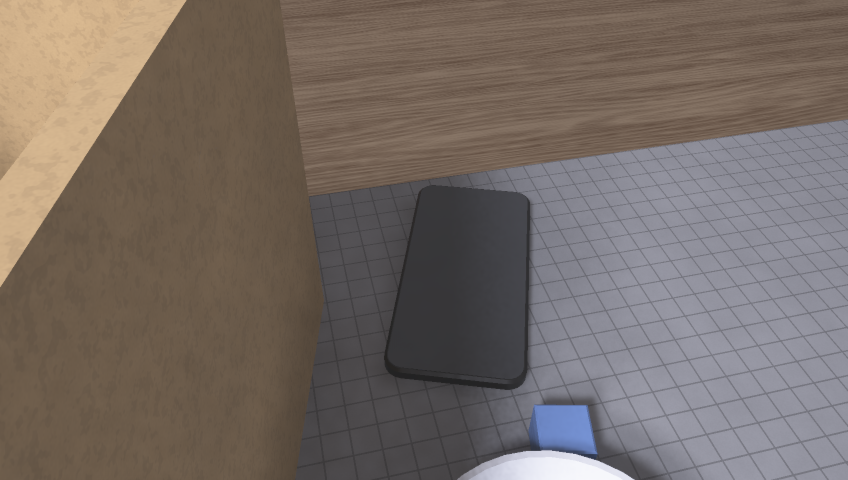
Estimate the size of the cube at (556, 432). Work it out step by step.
True size ~ 2.8 cm
Edge pixels: (529, 432), (592, 432)
Size in pixels = 592 - 529 = 63 px
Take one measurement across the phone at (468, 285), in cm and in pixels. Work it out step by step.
True size ~ 7.4 cm
Edge pixels: (400, 278), (528, 292)
Size in pixels = sqrt((528 - 400)**2 + (292 - 278)**2) = 129 px
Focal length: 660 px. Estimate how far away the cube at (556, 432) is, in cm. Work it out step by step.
Depth = focal length * true size / size in pixels = 660 * 2.8 / 63 = 29.3 cm
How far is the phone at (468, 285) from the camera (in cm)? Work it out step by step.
Depth = focal length * true size / size in pixels = 660 * 7.4 / 129 = 37.9 cm
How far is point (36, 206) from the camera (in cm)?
10.5
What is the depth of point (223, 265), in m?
0.193
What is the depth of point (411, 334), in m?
0.355
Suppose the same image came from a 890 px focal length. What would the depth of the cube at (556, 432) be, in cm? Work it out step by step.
Depth = focal length * true size / size in pixels = 890 * 2.8 / 63 = 39.6 cm
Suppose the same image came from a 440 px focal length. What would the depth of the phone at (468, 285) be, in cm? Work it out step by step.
Depth = focal length * true size / size in pixels = 440 * 7.4 / 129 = 25.2 cm
